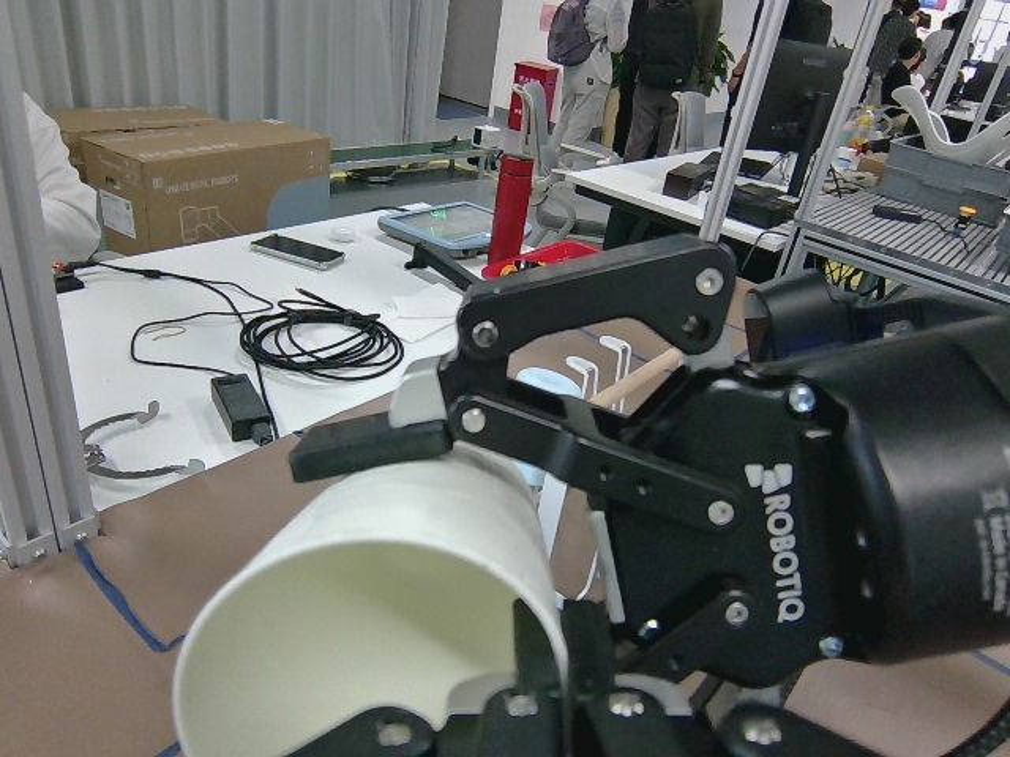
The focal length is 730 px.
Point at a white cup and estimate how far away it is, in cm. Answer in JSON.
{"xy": [376, 603], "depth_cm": 19.8}
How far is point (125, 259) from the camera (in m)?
1.241
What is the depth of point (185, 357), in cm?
100.3
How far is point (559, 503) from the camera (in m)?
0.574
